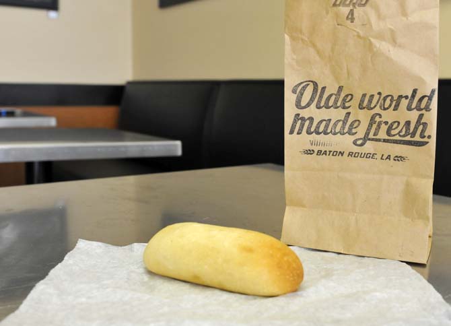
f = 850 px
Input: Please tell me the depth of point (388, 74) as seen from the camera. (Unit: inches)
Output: Along the camera's viewing axis, point (388, 74) is 27.2 inches out.
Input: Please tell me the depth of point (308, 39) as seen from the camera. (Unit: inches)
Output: Along the camera's viewing axis, point (308, 39) is 27.6 inches out.
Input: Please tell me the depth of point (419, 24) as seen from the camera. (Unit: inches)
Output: Along the camera's viewing axis, point (419, 24) is 26.9 inches out.
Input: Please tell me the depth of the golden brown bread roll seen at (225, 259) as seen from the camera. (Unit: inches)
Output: Along the camera's viewing axis, the golden brown bread roll seen at (225, 259) is 25.8 inches out.
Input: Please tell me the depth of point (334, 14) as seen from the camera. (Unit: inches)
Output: Along the camera's viewing axis, point (334, 14) is 27.4 inches out.
